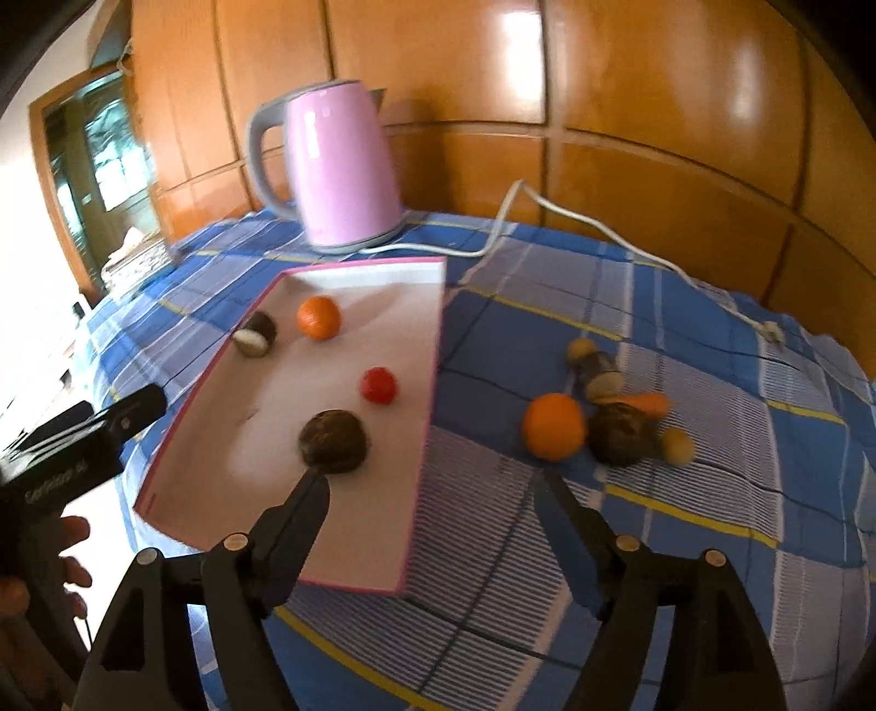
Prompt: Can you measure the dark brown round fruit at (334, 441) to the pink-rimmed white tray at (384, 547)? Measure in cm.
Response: It comes to 6.4 cm.

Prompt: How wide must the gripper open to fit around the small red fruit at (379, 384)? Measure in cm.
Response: Roughly 2.5 cm.

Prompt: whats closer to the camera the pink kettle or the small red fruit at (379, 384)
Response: The small red fruit, I think.

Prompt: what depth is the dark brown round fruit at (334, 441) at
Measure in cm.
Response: Estimated at 18.0 cm.

